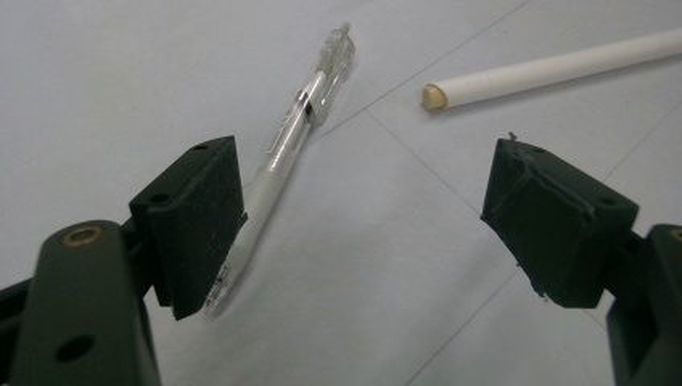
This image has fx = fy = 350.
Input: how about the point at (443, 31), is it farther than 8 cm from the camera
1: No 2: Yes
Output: 2
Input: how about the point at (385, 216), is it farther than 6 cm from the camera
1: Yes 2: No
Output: 1
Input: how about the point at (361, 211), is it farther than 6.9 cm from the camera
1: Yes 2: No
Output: 1
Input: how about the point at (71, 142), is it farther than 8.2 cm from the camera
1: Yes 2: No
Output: 1
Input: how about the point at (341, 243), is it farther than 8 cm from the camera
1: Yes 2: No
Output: 1
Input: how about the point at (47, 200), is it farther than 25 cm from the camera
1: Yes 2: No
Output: 2
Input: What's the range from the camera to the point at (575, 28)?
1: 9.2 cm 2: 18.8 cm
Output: 2
